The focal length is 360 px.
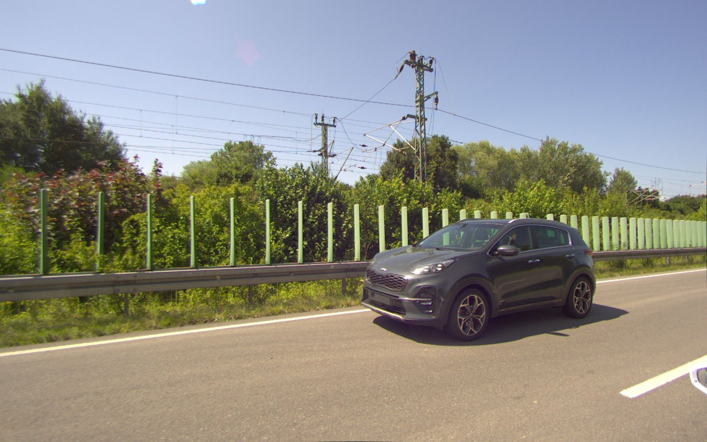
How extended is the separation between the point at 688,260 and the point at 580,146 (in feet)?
213

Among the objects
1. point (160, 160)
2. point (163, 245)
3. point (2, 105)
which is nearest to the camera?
point (163, 245)

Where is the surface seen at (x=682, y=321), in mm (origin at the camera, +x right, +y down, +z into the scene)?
(5200, 1505, 5784)

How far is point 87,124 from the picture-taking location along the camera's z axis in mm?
33140

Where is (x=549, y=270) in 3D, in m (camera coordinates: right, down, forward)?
(3.09, 0.73, 5.79)

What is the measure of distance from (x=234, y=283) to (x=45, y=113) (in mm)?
34378

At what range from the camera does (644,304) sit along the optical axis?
701 centimetres

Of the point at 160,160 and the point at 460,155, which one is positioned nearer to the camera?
the point at 160,160

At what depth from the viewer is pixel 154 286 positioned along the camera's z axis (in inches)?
223

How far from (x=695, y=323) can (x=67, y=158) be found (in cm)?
4024

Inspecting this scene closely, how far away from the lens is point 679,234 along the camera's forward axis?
1672 cm

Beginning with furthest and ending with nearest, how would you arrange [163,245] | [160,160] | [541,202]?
[541,202] → [160,160] → [163,245]

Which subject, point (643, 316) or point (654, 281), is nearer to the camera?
point (643, 316)

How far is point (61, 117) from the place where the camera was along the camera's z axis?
30947 mm

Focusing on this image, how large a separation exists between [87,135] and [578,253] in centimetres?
3920

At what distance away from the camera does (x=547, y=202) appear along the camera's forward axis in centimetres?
1581

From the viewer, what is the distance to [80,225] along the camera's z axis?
8.04 meters

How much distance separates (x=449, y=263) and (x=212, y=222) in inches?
252

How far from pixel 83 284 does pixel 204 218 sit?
13.7 feet

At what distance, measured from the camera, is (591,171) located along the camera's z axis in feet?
235

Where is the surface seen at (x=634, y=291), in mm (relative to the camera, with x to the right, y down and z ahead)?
(6483, 1525, 8442)

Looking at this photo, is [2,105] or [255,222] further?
[2,105]

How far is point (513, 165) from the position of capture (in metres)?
68.2
